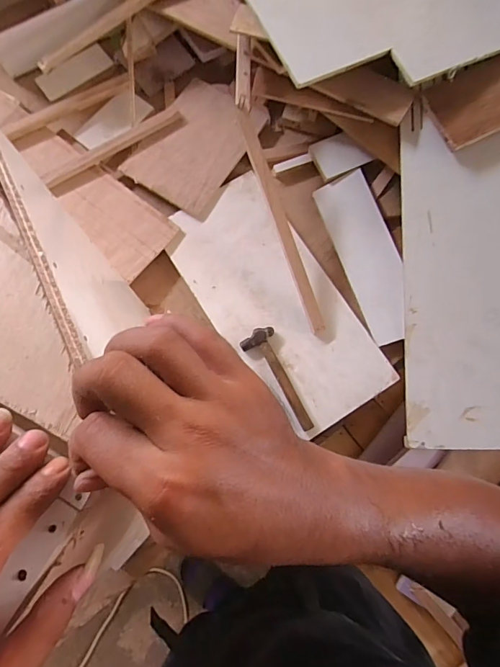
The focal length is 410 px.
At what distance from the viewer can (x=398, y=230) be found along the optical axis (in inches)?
28.69

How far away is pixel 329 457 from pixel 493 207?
658 mm

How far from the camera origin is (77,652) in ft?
4.05

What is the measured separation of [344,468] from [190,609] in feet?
4.32

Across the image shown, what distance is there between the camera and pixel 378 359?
0.71 metres

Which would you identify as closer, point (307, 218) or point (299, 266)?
point (299, 266)

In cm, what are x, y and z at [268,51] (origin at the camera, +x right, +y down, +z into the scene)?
(3.2, -48.6, 71.0)

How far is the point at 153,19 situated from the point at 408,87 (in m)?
0.49

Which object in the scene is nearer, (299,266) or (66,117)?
(299,266)

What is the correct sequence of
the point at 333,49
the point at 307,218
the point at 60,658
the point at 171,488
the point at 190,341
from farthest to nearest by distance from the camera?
the point at 60,658 > the point at 307,218 > the point at 333,49 > the point at 190,341 > the point at 171,488

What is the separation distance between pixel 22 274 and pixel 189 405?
148mm

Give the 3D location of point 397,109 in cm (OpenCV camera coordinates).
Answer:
(25.1, -38.2, 70.2)

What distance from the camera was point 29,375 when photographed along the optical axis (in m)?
0.24

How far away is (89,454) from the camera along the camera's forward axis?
183mm

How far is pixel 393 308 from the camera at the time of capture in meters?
0.72

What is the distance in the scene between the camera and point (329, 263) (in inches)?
30.08

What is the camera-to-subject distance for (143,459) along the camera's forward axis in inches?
6.95

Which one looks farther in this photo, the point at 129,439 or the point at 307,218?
the point at 307,218

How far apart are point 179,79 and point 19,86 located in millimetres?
318

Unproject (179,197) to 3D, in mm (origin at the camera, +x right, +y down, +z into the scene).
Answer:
(-130, -252, 761)

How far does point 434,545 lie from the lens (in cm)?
23.7

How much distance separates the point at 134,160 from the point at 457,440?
76.5 cm

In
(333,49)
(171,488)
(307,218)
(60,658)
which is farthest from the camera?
(60,658)
